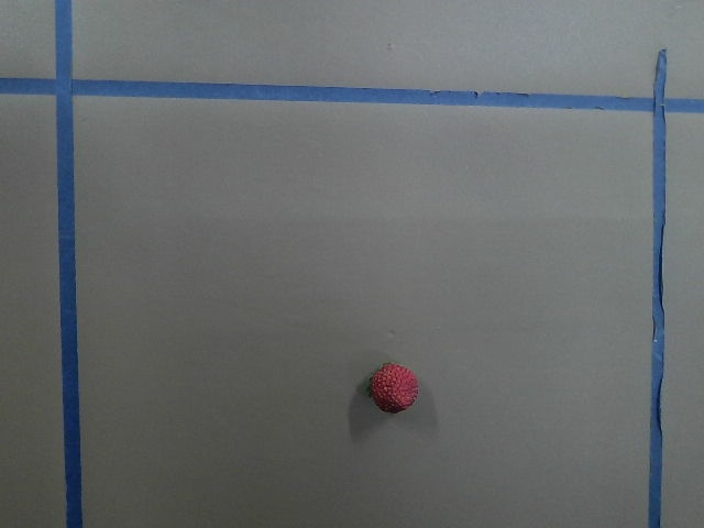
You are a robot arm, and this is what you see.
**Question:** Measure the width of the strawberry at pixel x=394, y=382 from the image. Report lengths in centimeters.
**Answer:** It measures about 3 centimeters.

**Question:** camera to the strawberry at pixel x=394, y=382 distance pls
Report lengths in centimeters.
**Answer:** Depth: 32 centimeters.

